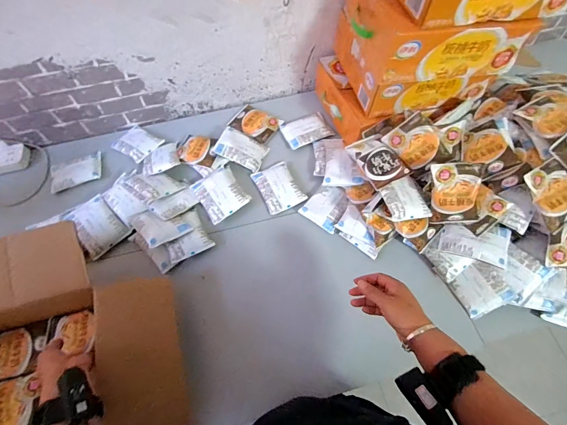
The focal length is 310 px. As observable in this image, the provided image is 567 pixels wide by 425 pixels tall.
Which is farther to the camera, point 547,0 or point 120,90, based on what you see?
point 120,90

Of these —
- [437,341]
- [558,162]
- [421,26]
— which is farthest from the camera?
[558,162]

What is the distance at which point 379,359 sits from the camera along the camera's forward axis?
59.4 centimetres

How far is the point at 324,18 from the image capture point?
2.600ft

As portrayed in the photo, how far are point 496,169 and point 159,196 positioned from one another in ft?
2.488

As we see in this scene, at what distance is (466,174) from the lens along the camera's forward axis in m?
0.625

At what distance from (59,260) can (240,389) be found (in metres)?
0.458

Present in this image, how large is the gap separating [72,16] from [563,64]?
1.773m

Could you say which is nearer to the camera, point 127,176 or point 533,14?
point 533,14

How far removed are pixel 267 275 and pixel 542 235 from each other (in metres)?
0.596

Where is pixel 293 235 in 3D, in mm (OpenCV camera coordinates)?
(24, 57, 757)

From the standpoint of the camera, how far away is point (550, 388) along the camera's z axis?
3.632 feet

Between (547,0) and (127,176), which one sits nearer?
(547,0)

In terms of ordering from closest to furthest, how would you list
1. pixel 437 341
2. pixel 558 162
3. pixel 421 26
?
pixel 437 341 → pixel 421 26 → pixel 558 162

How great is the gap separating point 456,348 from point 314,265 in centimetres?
37.6

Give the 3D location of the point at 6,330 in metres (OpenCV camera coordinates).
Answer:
(-0.562, 0.242, 0.644)

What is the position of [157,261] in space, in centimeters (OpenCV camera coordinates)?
(-28.6, 11.3, 71.6)

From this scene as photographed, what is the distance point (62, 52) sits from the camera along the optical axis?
715 millimetres

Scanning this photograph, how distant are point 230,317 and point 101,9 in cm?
71.6

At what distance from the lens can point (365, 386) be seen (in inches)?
22.52

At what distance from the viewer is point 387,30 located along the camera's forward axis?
58.6cm

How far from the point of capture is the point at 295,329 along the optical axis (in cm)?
70.1

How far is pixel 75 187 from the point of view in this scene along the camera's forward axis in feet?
2.738
